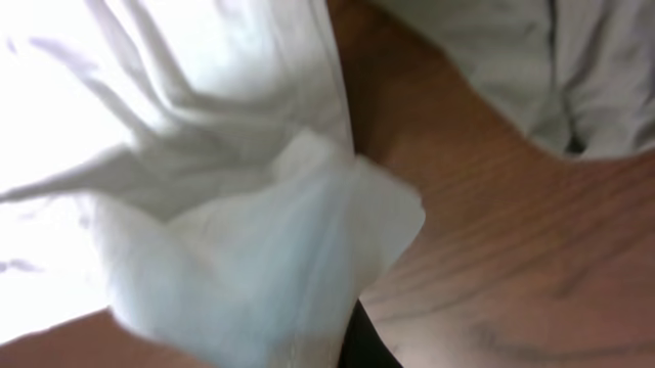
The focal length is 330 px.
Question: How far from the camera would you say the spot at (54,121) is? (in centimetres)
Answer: 22.7 cm

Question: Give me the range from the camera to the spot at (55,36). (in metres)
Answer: 0.222 m

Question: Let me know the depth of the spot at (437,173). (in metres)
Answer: 0.196 m

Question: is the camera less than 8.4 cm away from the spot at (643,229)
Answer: no

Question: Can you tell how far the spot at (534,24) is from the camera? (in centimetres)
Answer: 17.6 cm

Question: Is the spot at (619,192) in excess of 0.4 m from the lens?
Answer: no

